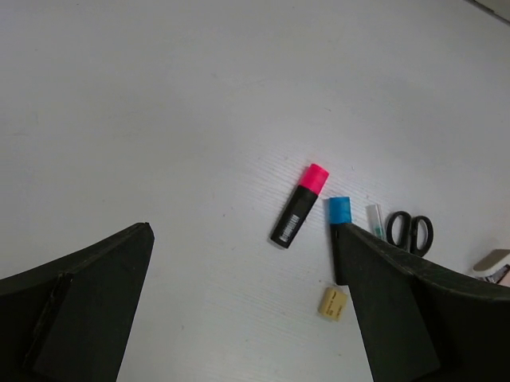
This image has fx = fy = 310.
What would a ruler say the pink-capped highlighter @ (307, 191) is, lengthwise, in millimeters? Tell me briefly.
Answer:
Somewhere around 102 mm.
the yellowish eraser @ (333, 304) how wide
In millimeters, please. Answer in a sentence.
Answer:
It measures about 24 mm.
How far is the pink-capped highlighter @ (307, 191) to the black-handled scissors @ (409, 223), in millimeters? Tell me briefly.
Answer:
Straight line: 145 mm.
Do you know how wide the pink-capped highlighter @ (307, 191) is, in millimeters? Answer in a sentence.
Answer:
It measures about 27 mm.
